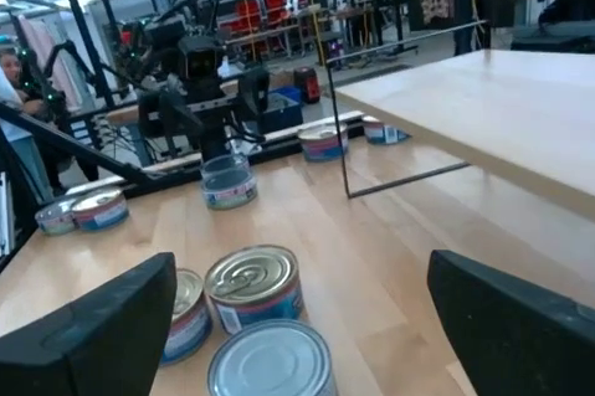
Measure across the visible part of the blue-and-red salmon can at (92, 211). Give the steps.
True size ≈ 7.8 cm
Edges: (75, 218), (124, 201)
Size in pixels = √((124 - 75)² + (218 - 201)²) = 52 px
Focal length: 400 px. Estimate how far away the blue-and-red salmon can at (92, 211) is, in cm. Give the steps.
Distance = focal length · true size / size in pixels = 400 · 7.8 / 52 = 60.0 cm
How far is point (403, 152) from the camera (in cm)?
61.1
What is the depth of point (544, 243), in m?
0.35
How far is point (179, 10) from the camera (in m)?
0.58
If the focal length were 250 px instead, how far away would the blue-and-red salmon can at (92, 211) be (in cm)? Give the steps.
Distance = focal length · true size / size in pixels = 250 · 7.8 / 52 = 37.5 cm
